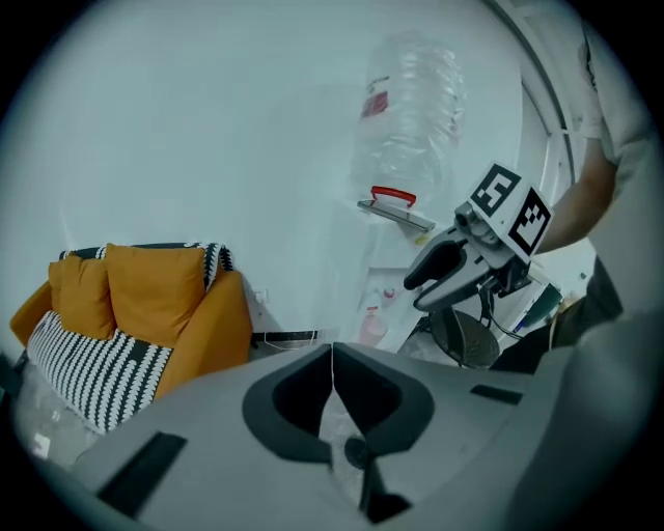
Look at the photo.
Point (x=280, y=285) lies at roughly 684 mm from the camera.
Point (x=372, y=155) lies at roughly 294 mm from the camera.
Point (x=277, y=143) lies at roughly 413 mm from the camera.
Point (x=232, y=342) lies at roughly 488 mm from the camera.
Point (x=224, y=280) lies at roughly 533 mm from the camera.
